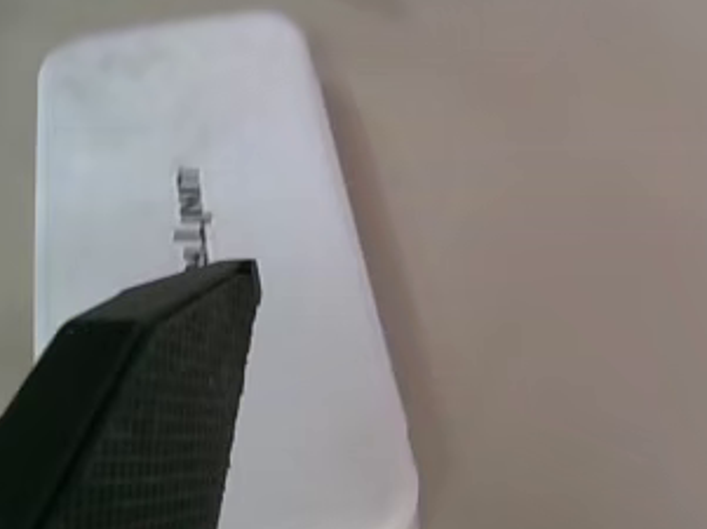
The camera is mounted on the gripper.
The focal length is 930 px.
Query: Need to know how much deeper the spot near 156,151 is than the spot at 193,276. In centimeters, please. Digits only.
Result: 19.4
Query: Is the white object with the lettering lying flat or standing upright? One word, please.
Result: Flat
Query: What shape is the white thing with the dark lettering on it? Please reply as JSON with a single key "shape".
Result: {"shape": "rounded rectangle"}
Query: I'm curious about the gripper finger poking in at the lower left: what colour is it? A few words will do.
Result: Black or very dark
